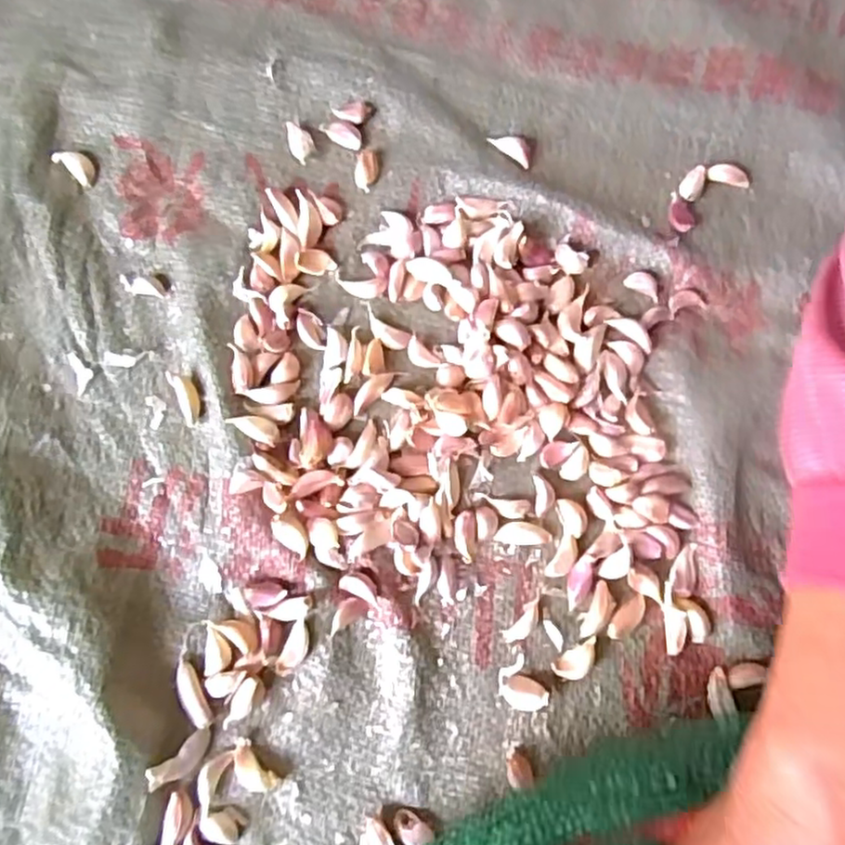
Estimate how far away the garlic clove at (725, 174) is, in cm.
39.5
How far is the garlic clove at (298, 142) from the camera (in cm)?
39.7
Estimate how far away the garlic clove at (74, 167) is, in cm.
39.0
